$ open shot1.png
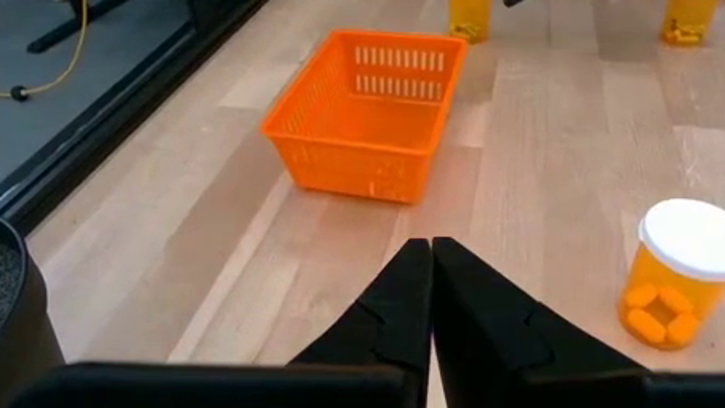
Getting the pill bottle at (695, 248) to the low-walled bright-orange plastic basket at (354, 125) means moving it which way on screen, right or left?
Left.
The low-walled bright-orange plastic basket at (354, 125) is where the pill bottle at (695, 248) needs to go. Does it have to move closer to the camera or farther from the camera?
Farther.
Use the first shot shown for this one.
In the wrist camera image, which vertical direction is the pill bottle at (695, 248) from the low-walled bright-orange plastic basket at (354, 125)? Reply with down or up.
Down.
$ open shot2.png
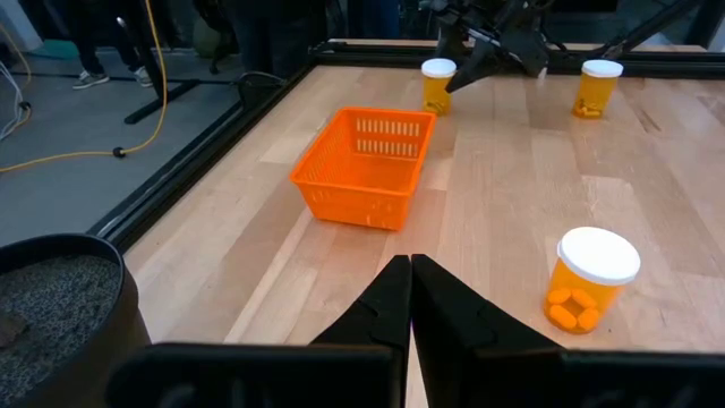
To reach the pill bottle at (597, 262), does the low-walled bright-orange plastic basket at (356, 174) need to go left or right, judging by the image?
Right.
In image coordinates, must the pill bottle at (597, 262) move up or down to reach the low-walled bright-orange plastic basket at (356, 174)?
Up.
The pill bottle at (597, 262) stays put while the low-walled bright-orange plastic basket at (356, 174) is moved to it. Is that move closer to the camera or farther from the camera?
Closer.
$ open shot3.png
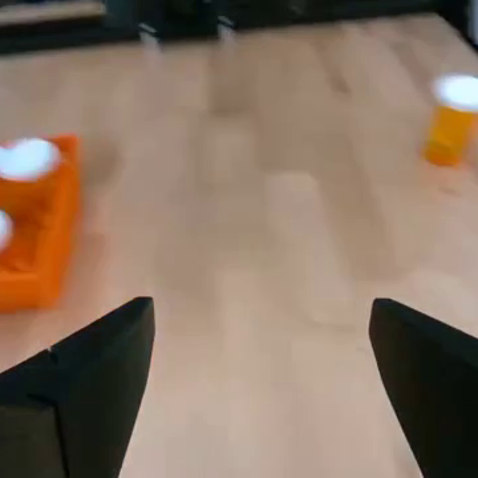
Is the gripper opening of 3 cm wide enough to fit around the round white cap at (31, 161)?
No.
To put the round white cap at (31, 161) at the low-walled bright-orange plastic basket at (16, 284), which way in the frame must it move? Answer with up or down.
Down.
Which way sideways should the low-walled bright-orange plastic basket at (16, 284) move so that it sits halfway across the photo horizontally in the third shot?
Right.
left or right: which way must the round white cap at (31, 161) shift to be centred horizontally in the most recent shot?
Right.
